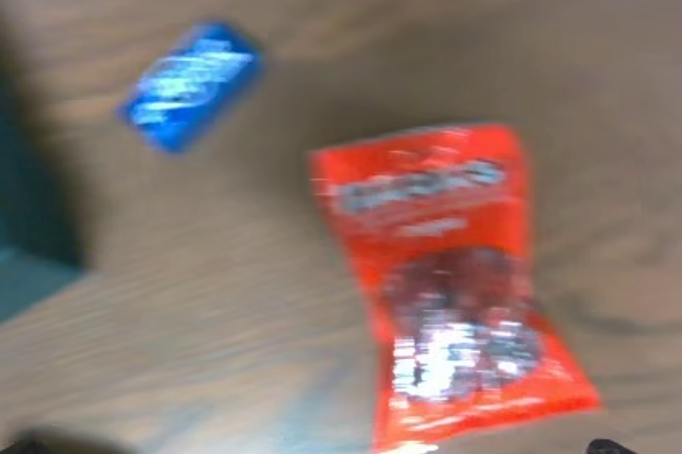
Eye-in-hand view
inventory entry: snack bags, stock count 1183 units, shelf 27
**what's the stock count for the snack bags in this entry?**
the stock count is 1183 units.

**will need to grip the blue packet near x=190, y=84, how wide is it
Say it as you would aloud.**
Four centimetres

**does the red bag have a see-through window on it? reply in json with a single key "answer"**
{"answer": "yes"}

**what is distance of the blue packet near x=190, y=84 to the camera
Say it as you would aloud.**
Thirty centimetres

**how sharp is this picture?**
it's pretty blurry, so the printed text is hard to read.

**What depth would a depth sensor at the camera report for the red snack bag near x=451, y=290? Say it as you would aloud.**
Twenty-six centimetres

**Please estimate the real-world length of the blue packet near x=190, y=84, taking its longest visible dimension. Say it as you would aloud.**
Eight centimetres

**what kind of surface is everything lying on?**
it's a brownish surface with a wood grain look.

